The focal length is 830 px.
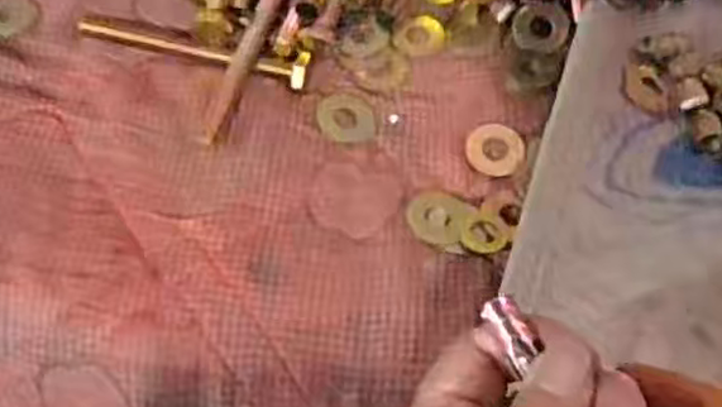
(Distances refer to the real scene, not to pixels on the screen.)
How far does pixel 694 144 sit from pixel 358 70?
0.469 feet

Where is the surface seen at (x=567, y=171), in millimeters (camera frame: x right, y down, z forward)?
(80, -13, 327)

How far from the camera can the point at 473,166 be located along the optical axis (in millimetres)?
346

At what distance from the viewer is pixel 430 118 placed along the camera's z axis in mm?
358

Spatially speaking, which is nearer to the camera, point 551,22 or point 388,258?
point 388,258

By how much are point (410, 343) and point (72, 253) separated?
0.131m

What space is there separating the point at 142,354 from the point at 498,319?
13.5 cm

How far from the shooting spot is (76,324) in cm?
30.6

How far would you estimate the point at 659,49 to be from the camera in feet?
1.176

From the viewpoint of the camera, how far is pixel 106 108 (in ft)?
1.145

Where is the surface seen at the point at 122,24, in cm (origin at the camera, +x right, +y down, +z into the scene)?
(-10.7, -8.0, 37.2)

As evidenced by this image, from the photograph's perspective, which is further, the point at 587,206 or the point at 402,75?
the point at 402,75

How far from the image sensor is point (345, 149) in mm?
346

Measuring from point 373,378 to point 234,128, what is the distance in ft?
0.385

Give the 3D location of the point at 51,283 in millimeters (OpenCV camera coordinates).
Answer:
(-115, 30, 307)

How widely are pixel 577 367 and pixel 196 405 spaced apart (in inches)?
5.58

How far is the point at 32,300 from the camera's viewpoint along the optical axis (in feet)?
1.007

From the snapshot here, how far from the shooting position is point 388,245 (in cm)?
32.2

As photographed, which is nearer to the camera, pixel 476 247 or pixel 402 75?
pixel 476 247

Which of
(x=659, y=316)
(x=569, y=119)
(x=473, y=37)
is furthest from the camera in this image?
(x=473, y=37)

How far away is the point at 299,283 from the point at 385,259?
0.034 m

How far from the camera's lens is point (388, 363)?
29.6 cm

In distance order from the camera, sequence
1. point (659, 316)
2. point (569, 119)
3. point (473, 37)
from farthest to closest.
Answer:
point (473, 37) → point (569, 119) → point (659, 316)
